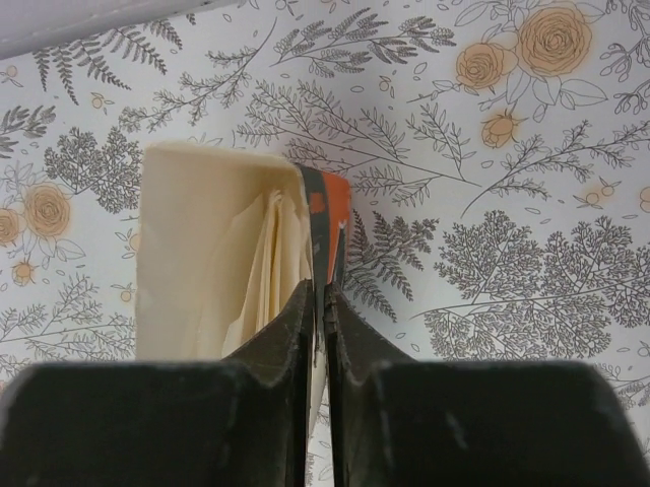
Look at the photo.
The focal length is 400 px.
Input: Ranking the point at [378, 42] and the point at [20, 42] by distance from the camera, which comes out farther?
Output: the point at [20, 42]
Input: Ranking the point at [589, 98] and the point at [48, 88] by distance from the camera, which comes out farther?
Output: the point at [48, 88]
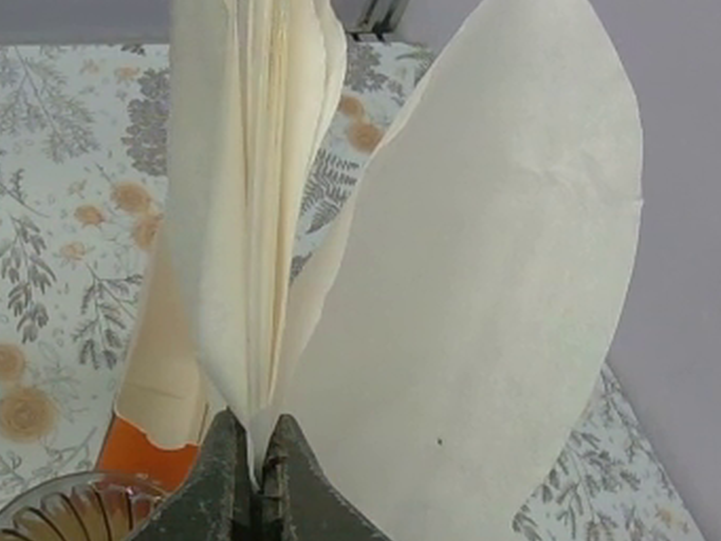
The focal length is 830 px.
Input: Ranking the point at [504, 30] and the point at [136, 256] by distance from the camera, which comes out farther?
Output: the point at [136, 256]
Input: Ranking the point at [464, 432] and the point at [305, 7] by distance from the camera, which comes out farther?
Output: the point at [464, 432]
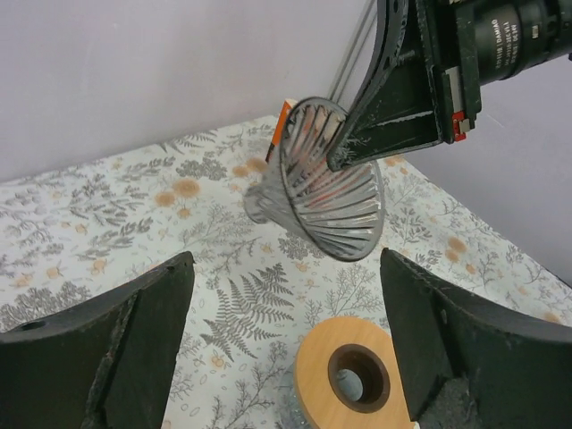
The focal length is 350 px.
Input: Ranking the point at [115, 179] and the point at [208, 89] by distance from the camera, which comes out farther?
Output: the point at [208, 89]
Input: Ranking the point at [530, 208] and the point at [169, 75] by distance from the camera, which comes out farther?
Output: the point at [530, 208]
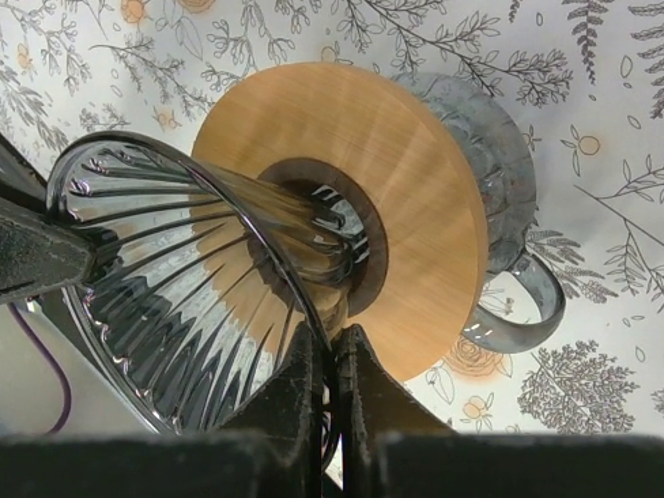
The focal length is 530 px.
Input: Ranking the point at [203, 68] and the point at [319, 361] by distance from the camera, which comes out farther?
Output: the point at [203, 68]
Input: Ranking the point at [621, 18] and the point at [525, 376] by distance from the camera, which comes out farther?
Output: the point at [525, 376]
